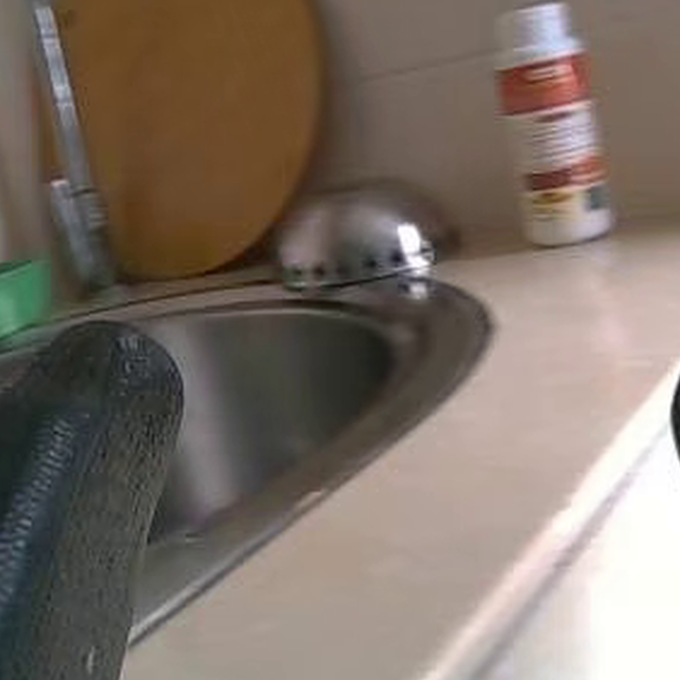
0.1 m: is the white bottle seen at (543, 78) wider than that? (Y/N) N
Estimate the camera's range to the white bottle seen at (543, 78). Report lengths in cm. about 54.3 cm
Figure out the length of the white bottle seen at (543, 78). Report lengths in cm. about 13.2 cm
